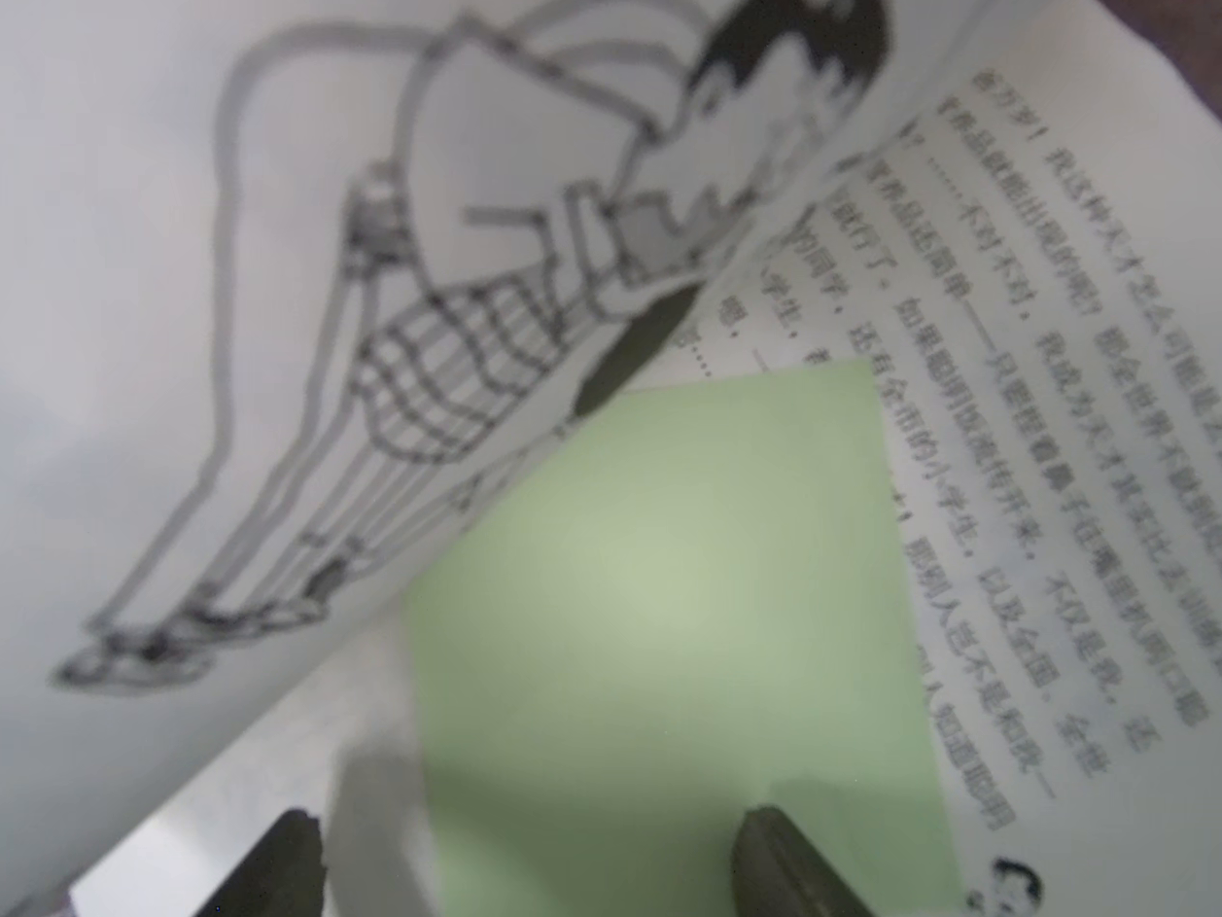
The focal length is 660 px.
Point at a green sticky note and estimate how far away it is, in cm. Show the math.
Pixel: (662, 626)
Opposite edges: (417, 693), (913, 633)
Apparent span = √((913 - 417)² + (693 - 633)²) = 500 px
Real span ≈ 7.5 cm
Distance = focal length · real span / apparent span = 660 · 7.5 / 500 = 9.9 cm
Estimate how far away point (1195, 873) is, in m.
0.093
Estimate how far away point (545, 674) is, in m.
0.102
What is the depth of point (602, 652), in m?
0.101
